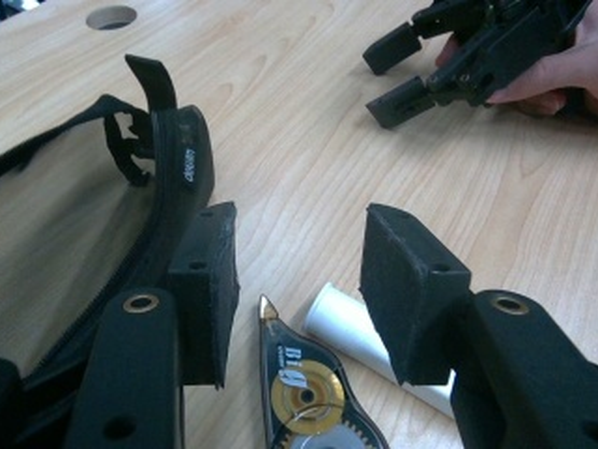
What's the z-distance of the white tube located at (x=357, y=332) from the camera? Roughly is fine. 184 millimeters.
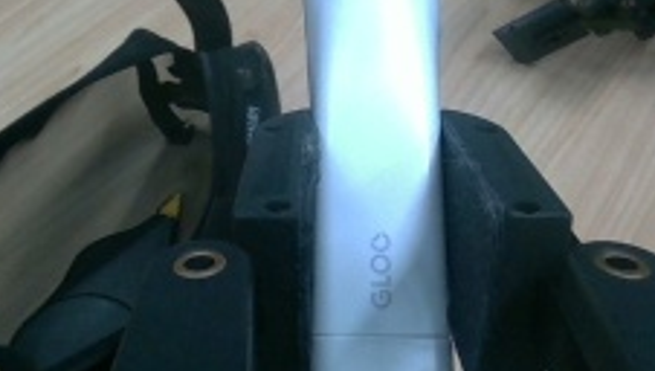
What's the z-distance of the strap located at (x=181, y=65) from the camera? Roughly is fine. 264 millimeters.
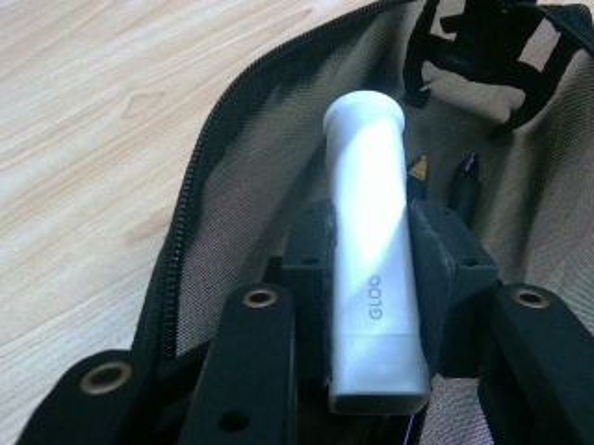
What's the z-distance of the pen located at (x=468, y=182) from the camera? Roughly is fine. 157 millimeters.
